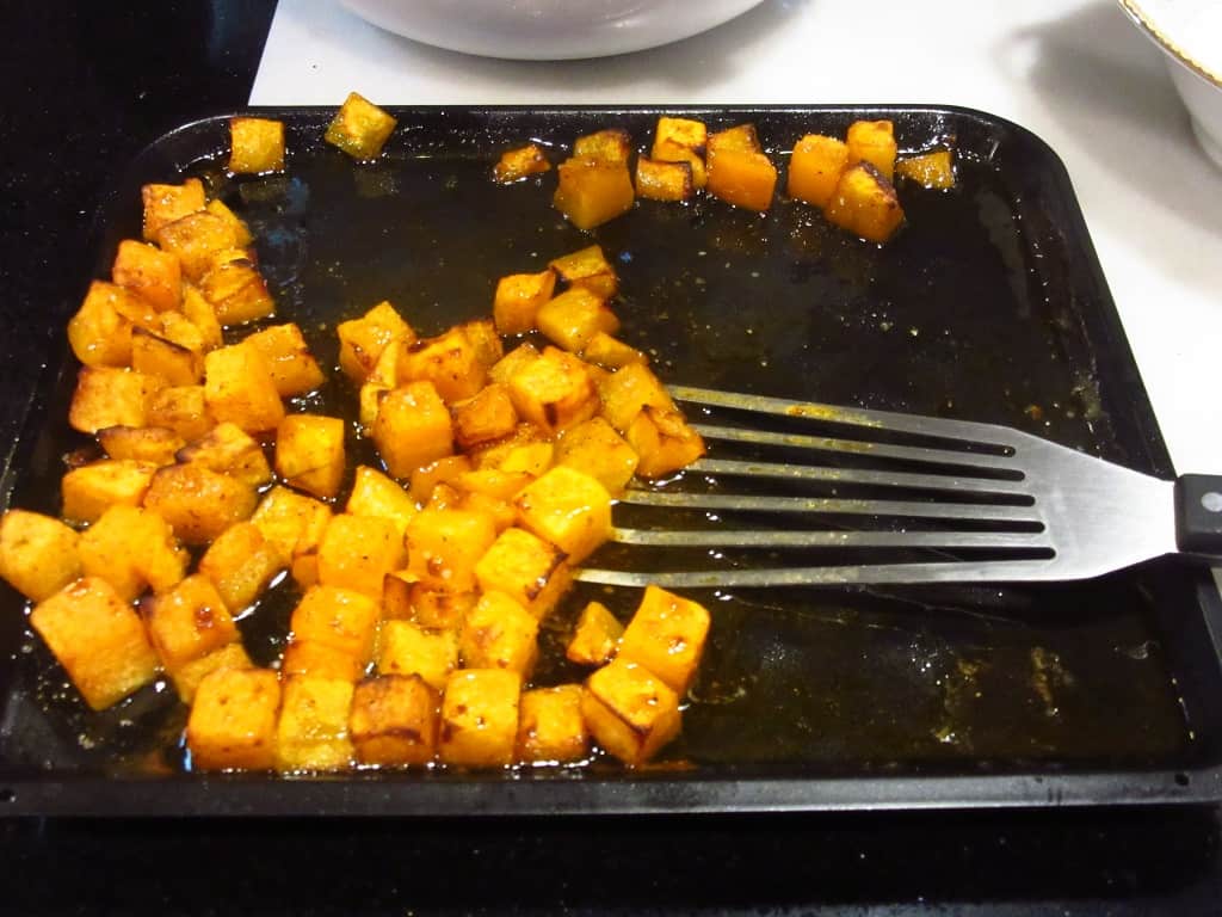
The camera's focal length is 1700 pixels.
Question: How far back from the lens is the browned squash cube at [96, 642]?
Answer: 43.7 cm

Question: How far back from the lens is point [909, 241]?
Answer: 56.0 cm

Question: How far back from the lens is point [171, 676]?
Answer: 44.5 cm

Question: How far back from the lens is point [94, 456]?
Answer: 48.5 cm

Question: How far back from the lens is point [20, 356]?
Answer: 54.9 cm

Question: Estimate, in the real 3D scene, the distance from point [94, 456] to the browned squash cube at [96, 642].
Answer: 6.9 cm

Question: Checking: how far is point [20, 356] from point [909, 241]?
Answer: 29.1 cm

